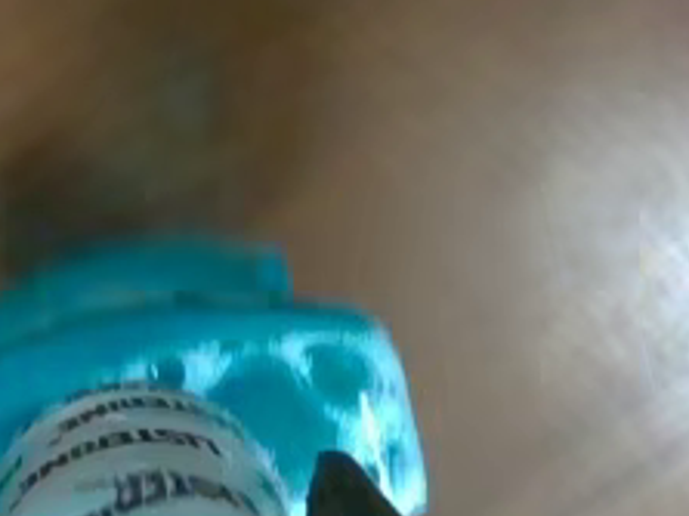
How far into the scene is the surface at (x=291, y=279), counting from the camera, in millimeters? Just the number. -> 278
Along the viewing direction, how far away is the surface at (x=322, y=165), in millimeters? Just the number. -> 277
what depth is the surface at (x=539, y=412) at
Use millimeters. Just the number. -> 308
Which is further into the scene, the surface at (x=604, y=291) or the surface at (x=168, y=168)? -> surface at (x=604, y=291)
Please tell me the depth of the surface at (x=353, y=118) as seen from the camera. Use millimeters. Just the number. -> 278
